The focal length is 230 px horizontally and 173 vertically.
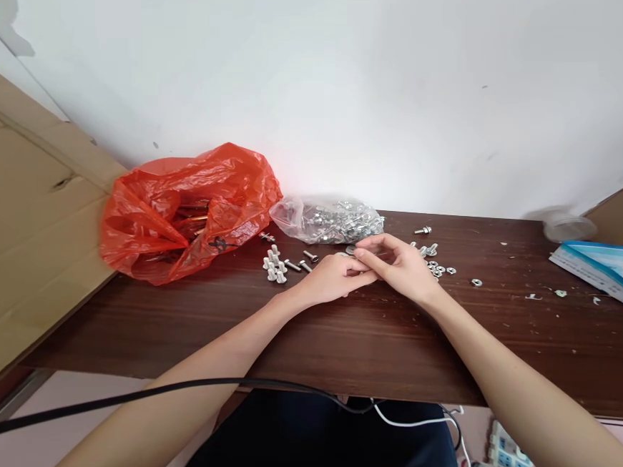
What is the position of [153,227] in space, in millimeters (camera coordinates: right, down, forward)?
(-226, -10, 354)

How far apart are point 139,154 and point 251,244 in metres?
0.29

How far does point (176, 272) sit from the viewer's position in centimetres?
32.6

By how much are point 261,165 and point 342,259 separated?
0.21 m

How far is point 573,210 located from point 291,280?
0.58m

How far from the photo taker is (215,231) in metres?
0.34

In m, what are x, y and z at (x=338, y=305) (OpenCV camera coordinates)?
(0.037, 0.125, 0.294)

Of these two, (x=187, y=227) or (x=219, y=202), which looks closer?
(x=219, y=202)

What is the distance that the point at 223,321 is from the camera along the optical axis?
0.915ft

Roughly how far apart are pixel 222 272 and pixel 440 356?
309mm

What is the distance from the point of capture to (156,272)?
33.8 cm

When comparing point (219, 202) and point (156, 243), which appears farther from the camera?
point (219, 202)

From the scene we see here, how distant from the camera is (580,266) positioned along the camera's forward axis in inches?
12.77

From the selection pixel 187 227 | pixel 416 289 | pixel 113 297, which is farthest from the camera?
pixel 187 227

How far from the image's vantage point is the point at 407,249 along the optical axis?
10.18 inches

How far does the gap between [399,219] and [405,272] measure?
0.24 metres

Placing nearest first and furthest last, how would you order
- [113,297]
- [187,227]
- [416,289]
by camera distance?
[416,289] < [113,297] < [187,227]

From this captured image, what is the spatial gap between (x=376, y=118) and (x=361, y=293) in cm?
39.0

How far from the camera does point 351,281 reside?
26.6 centimetres

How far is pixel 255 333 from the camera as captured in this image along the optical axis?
0.734 feet

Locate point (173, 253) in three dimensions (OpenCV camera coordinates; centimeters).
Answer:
(-21.2, 4.2, 37.6)

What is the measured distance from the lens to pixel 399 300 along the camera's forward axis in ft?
0.97
